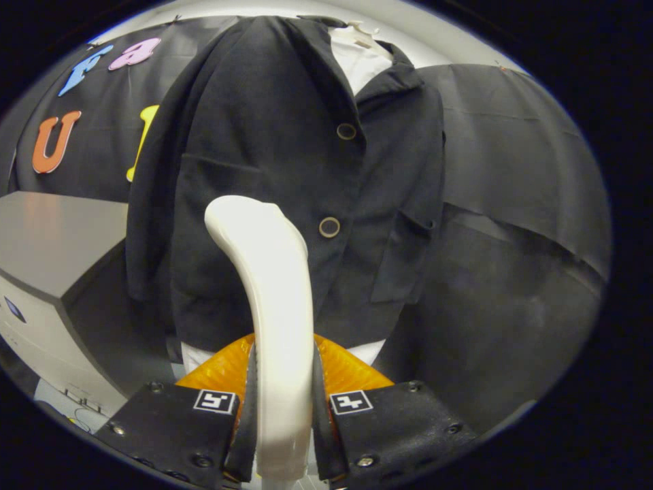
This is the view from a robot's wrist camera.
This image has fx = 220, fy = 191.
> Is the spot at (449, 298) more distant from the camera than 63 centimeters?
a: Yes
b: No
b
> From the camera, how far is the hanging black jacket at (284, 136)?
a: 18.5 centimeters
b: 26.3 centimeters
a
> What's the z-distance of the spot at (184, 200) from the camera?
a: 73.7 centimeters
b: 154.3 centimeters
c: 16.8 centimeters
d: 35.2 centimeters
c
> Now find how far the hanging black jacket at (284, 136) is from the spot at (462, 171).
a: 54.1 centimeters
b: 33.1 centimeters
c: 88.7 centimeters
a
